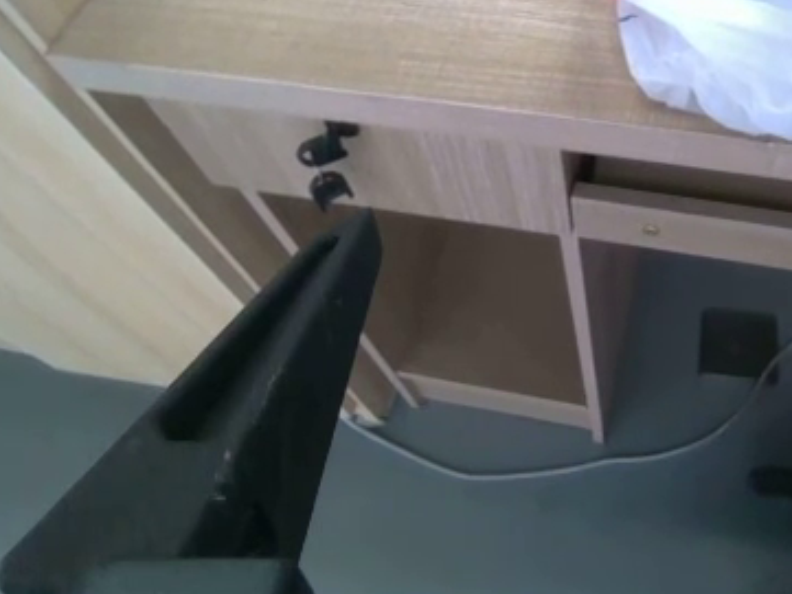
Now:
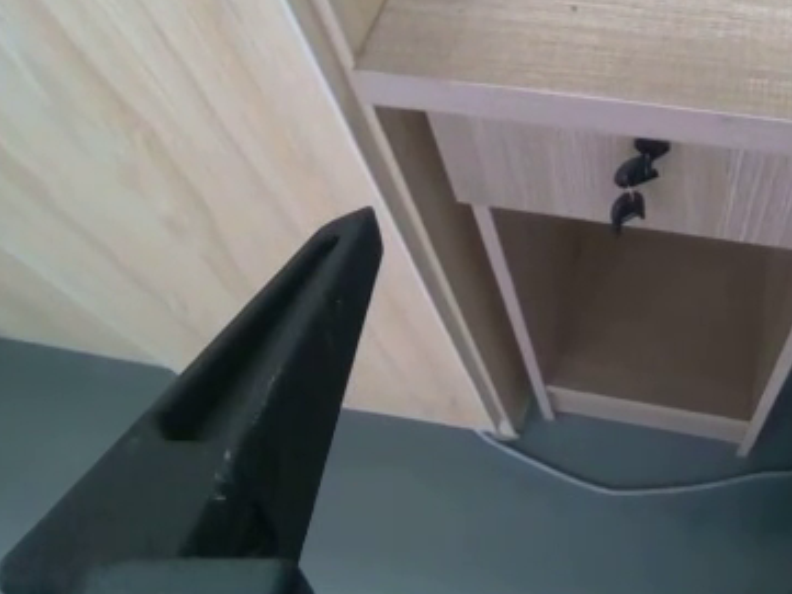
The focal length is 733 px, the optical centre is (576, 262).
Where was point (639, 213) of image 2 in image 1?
[346, 192]
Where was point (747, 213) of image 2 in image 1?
[456, 193]
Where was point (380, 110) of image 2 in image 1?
[97, 95]
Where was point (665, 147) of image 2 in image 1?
[355, 129]
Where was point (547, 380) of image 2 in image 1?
[396, 366]
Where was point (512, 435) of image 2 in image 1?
[375, 421]
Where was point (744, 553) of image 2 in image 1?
[592, 536]
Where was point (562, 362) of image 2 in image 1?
[415, 350]
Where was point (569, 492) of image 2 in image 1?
[428, 476]
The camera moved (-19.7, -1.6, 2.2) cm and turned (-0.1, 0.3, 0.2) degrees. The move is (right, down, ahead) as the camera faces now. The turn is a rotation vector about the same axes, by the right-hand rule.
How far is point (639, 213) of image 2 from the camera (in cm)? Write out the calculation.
Match in image 1: (346, 192)
Lens distortion: small
With the camera's turn undone = (346, 192) rotated by (0.1, -0.3, -0.2) degrees = (341, 191)
Parallax in x = 341 - 639 = -298 px
Pixels from centre = 341 - 576 = -235 px
Depth = (focal length * move right - pixels from centre * move ahead) / parallax = (733 * (-19.7) - (-235) * 2.2) / (-298) = (-14440.1 - (-517)) / (-298) = -13923.1 / (-298) = 46.7 cm
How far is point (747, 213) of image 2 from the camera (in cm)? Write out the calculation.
Match in image 1: (456, 193)
Lens distortion: small
With the camera's turn undone = (456, 193) rotated by (0.1, -0.3, -0.2) degrees = (452, 192)
Parallax in x = 452 - 747 = -295 px
Pixels from centre = 452 - 576 = -124 px
Depth = (focal length * move right - pixels from centre * move ahead) / parallax = (733 * (-19.7) - (-124) * 2.2) / (-295) = (-14440.1 - (-272.8)) / (-295) = -14167.3 / (-295) = 48.0 cm
